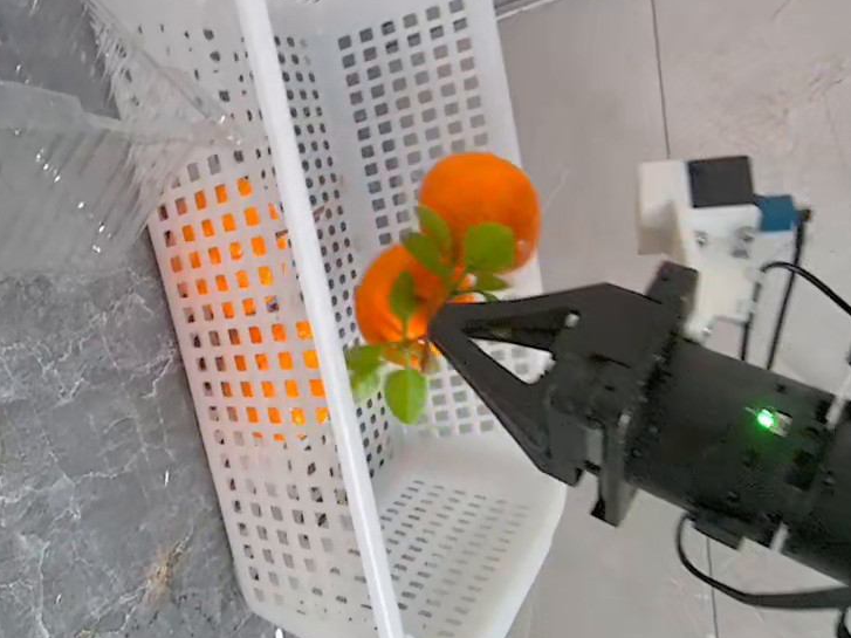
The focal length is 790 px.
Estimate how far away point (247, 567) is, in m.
0.36
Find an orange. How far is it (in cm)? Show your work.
Position in the image: (477, 190)
Endpoints: (425, 178), (540, 226)
Apparent size = sqrt((540 - 425)^2 + (226 - 178)^2) = 125 px
True size: about 5.4 cm
Depth = focal length * true size / apparent size = 790 * 5.4 / 125 = 34.1 cm
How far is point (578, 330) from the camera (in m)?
0.29
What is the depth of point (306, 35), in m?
0.47
